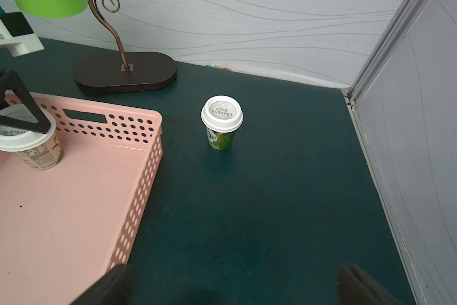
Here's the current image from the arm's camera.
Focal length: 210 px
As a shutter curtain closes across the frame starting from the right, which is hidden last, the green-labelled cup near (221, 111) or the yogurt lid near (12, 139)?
The yogurt lid
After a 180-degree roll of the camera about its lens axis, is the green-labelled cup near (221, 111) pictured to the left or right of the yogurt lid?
Left
